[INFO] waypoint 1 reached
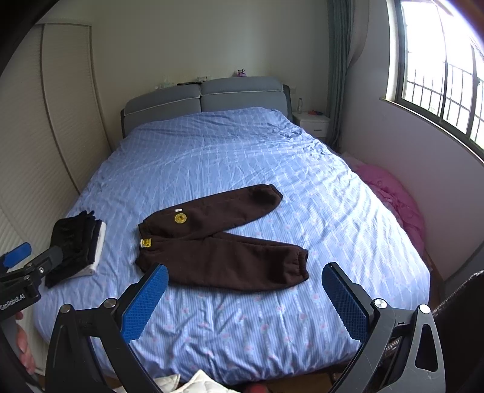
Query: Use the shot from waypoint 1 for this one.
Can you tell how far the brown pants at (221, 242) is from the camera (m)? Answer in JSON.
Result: {"value_m": 0.59}
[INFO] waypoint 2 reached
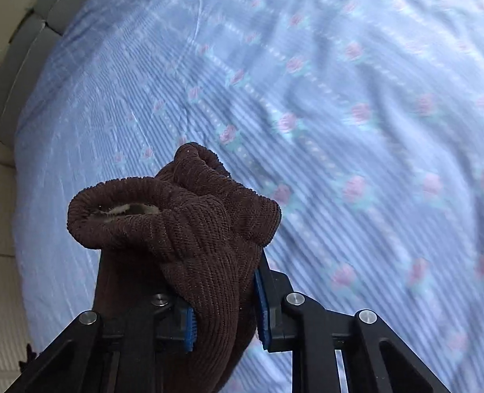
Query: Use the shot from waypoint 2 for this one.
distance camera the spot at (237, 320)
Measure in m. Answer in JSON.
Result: {"value_m": 0.08}
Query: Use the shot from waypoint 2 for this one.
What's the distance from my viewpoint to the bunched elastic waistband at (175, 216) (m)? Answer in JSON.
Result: {"value_m": 0.08}
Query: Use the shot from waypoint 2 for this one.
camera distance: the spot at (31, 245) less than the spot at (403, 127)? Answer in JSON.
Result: {"value": false}
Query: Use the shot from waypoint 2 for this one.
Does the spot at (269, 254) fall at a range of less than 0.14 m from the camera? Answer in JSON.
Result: {"value": false}
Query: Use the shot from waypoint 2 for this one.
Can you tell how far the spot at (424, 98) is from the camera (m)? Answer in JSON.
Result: {"value_m": 0.16}
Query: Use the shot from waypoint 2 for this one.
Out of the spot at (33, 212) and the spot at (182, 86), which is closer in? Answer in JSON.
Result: {"value": "spot at (182, 86)"}
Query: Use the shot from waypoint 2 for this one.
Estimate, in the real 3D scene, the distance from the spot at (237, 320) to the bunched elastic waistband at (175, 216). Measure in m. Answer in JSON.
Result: {"value_m": 0.05}
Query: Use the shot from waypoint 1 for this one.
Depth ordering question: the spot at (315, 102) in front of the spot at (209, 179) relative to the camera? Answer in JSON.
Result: {"value": false}
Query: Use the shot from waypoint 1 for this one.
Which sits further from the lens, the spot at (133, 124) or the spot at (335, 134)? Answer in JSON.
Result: {"value": "spot at (335, 134)"}
